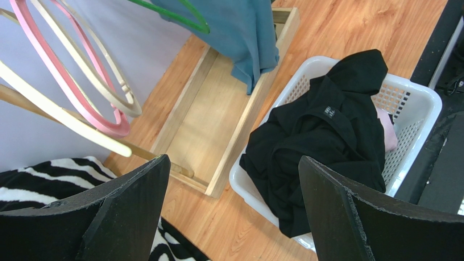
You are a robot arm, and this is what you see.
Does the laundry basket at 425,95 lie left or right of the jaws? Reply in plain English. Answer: To center on the laundry basket at 425,95, the arm must translate right.
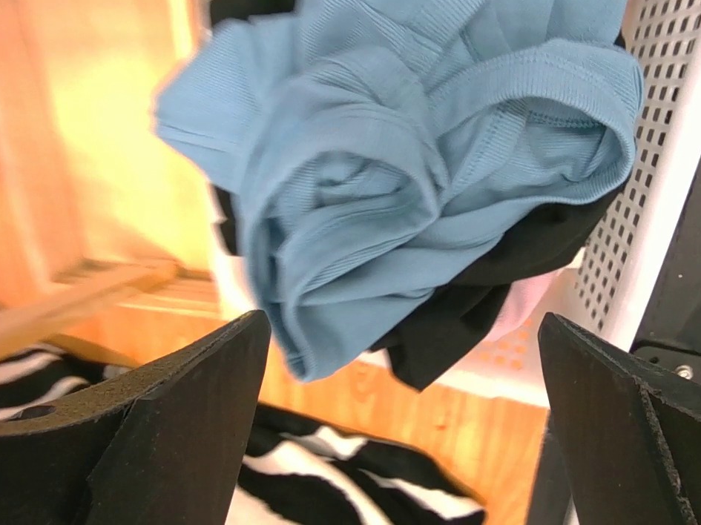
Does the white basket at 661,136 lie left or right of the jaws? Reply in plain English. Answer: To center on the white basket at 661,136, the arm must translate right.
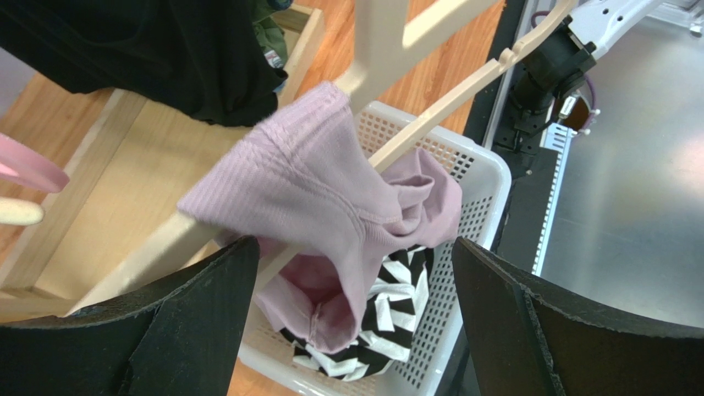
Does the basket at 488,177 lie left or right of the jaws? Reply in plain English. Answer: To center on the basket at 488,177, the arm must translate right.
